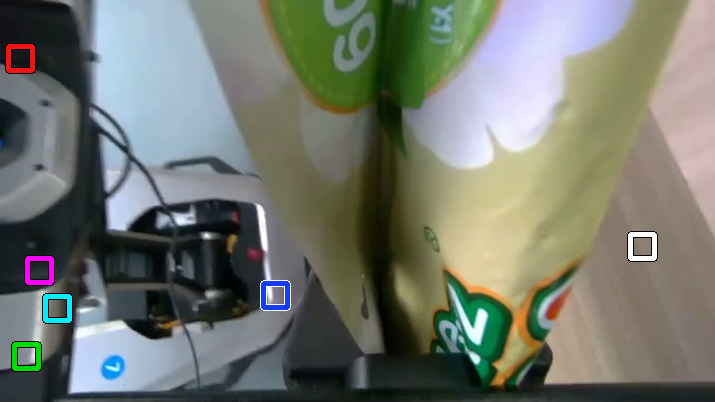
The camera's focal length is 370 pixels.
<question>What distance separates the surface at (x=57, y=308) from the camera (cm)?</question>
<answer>26.6 centimetres.</answer>
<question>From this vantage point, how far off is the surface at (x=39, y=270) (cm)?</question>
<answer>I'd say 26.6 centimetres.</answer>
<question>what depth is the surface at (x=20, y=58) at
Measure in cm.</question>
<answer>About 28.3 centimetres.</answer>
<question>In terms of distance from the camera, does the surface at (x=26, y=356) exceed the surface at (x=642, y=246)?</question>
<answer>No.</answer>
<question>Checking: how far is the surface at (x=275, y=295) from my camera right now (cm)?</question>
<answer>About 87.4 centimetres from the camera.</answer>
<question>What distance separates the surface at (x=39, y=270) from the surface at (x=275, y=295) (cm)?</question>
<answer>It's about 63.5 centimetres.</answer>
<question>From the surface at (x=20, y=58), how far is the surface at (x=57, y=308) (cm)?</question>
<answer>They're about 19.5 centimetres apart.</answer>
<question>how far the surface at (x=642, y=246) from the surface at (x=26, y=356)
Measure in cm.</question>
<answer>Close to 59.6 centimetres.</answer>
